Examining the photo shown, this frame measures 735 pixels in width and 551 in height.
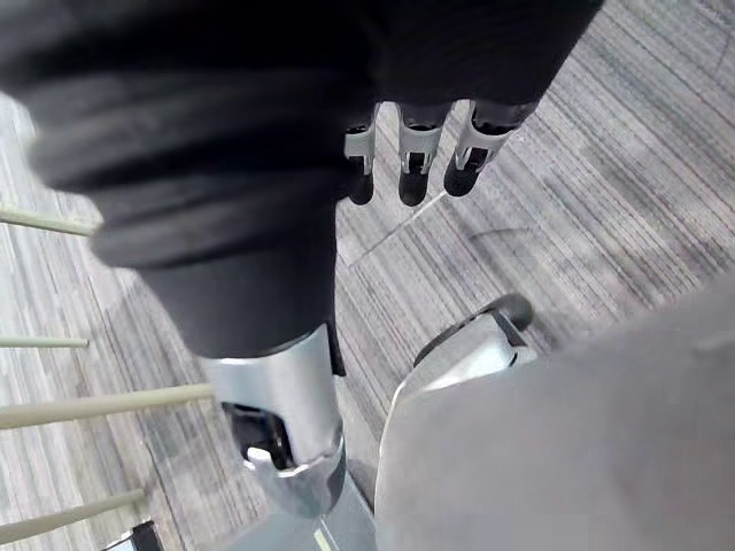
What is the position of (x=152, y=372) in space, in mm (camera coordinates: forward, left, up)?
(816, 479, -198)

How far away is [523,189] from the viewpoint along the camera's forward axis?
1.708 ft

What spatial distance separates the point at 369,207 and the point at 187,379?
540 mm

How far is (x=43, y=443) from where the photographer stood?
3.288ft

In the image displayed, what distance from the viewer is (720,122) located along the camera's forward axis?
0.427 metres

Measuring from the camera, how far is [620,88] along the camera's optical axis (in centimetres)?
48.0

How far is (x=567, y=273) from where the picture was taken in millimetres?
485

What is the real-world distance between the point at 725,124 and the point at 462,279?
37.3 centimetres

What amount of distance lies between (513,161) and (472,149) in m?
0.446

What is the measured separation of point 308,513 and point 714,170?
606mm

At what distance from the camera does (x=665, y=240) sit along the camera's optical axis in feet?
1.457

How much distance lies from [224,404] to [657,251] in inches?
22.16

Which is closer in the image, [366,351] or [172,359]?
[366,351]

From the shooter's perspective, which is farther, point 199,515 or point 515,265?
point 199,515

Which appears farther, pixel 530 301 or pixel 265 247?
pixel 530 301

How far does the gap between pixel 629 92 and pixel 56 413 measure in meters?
0.848

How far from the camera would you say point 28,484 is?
3.380ft

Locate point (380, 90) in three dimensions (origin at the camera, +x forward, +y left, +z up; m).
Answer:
(0.065, -0.004, 0.037)

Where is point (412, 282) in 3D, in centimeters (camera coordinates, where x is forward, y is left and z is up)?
(57.3, -9.1, 0.8)

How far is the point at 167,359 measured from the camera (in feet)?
2.614

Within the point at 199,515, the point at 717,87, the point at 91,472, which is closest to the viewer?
the point at 717,87

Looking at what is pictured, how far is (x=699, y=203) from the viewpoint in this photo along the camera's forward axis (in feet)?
1.416

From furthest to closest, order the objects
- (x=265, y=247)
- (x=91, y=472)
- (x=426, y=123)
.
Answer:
(x=91, y=472), (x=426, y=123), (x=265, y=247)
